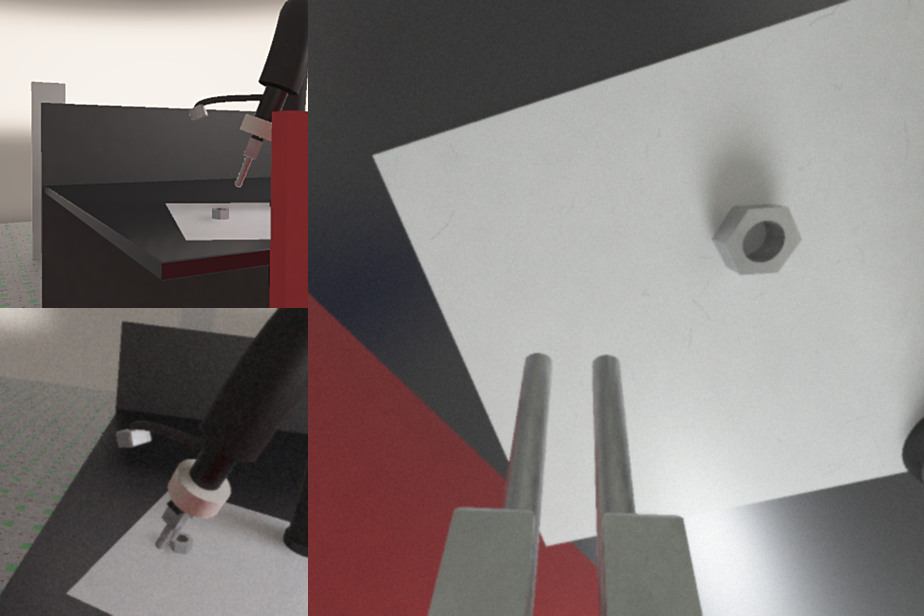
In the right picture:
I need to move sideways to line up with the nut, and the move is 12.2 centimeters to the right.
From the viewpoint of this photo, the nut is 21.1 centimeters away.
